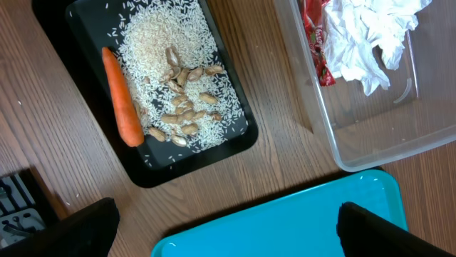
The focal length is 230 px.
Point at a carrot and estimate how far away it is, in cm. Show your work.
Position in the image: (129, 124)
Edges: (103, 48), (135, 145)
Size in pixels = √((135 − 103)² + (145 − 48)²) = 102 px
Real size ≈ 13.4 cm
Distance = focal length × real size / size in pixels = 230 × 13.4 / 102 = 30.2 cm
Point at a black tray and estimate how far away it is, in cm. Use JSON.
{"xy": [86, 70], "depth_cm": 30.6}
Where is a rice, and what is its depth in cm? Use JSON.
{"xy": [167, 24], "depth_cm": 29.7}
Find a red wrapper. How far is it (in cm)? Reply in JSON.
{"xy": [312, 25], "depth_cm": 27.1}
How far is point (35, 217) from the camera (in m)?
0.34
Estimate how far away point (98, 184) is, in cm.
35.7
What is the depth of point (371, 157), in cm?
25.7
